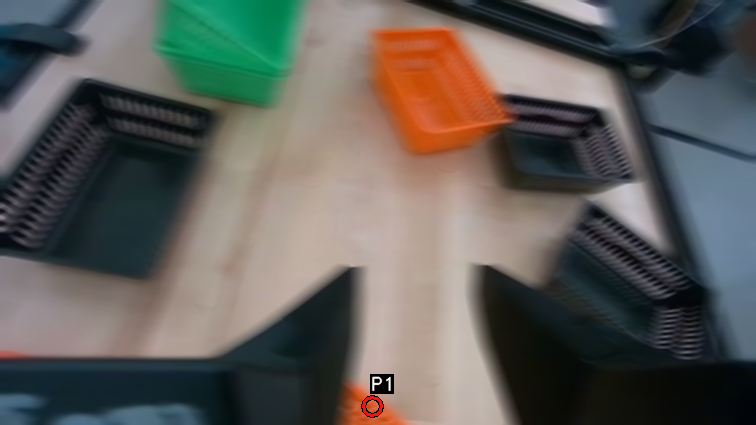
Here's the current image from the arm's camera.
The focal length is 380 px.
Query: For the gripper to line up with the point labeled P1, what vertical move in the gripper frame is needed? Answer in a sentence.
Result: The up/down move of the end effector in its own frame that lines it up with the point labeled P1 is 156 mm down.
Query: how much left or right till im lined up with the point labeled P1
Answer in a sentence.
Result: The lateral move that lines the hand up with the point labeled P1 is 15 mm to the left.
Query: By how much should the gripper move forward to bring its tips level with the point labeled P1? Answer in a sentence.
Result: The along-axis distance from the fingertips to the point labeled P1 works out to 101 mm.
